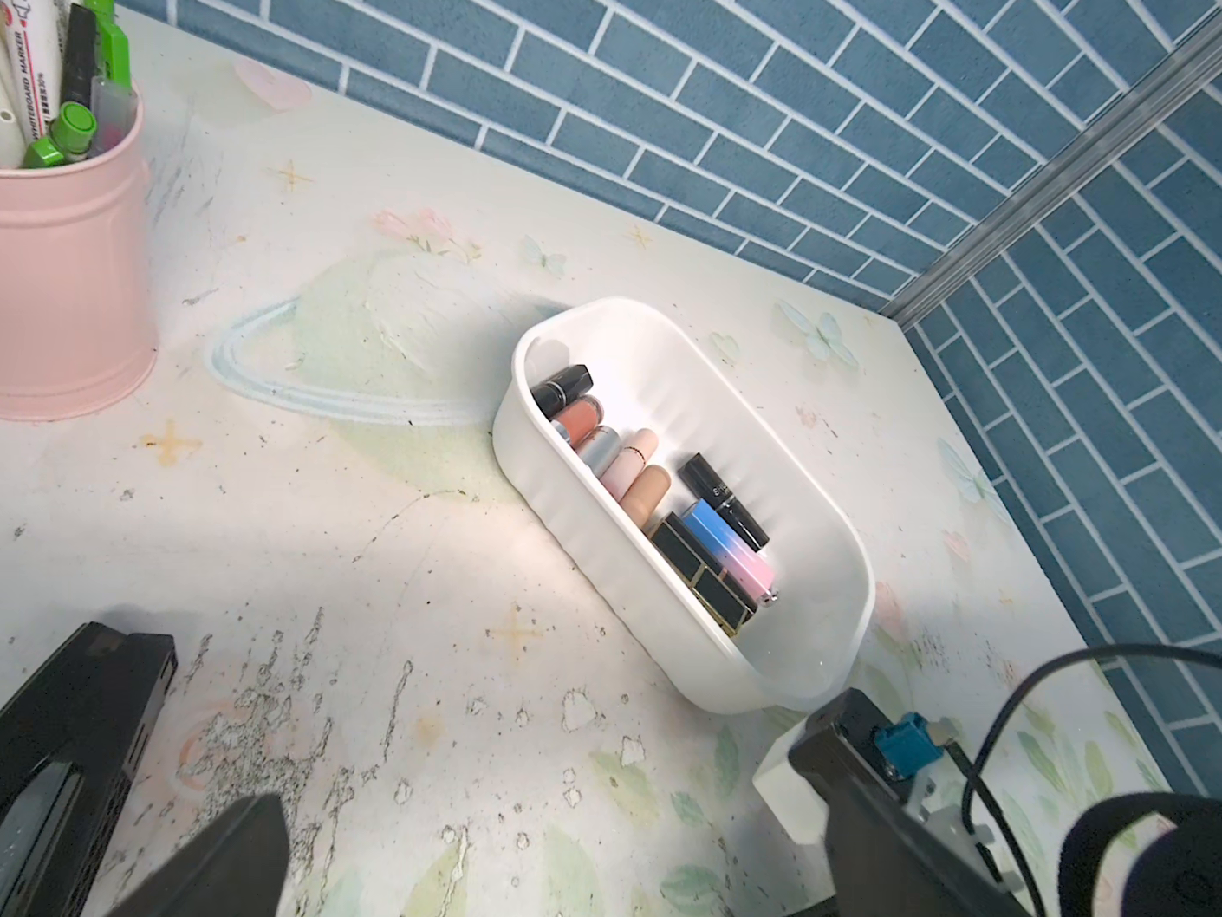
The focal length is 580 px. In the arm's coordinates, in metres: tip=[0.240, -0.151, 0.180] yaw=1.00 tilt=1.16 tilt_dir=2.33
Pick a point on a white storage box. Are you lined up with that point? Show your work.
White storage box: at (663, 387)
Going straight down, the gripper lands at: (330, 874)
Error right in the image ≈ 0.168 m
Error up in the image ≈ 0.280 m
Image right, in the arm's axes = (cos(yaw), sin(yaw)) = (cos(1.00), sin(1.00)) = (0.540, 0.841)
Image up, in the arm's axes = (-sin(yaw), cos(yaw)) = (-0.841, 0.540)
Move = error right · image right + error up · image up = 0.168 · (0.540, 0.841) + 0.280 · (-0.841, 0.540) = (-0.145, 0.292) m
Goal = tip + move = (0.240, -0.151) + (-0.145, 0.292) = (0.095, 0.141) m
Length of the move = √((-0.145)² + 0.292²) = 0.326 m
Lined up (within 0.02 m)? 0.326 ≥ 0.02, so no
